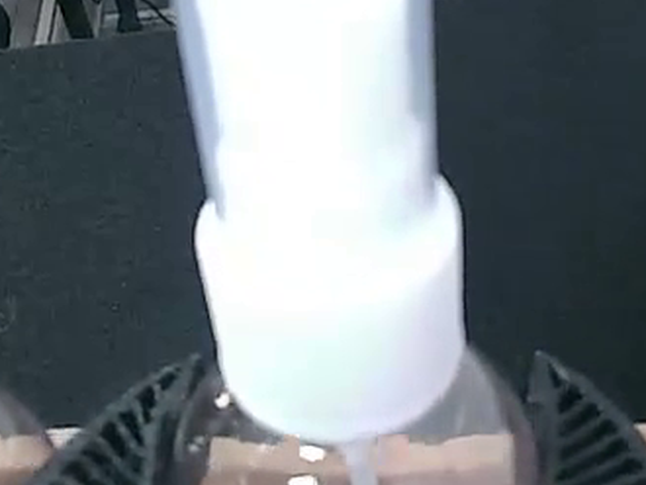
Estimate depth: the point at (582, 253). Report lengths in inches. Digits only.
9.9

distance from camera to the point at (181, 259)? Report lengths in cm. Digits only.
25.3

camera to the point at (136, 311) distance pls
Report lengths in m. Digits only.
0.241

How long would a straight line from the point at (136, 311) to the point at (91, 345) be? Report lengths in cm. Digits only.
1.5

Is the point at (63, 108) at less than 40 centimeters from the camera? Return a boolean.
True

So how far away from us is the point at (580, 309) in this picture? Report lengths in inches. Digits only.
9.5

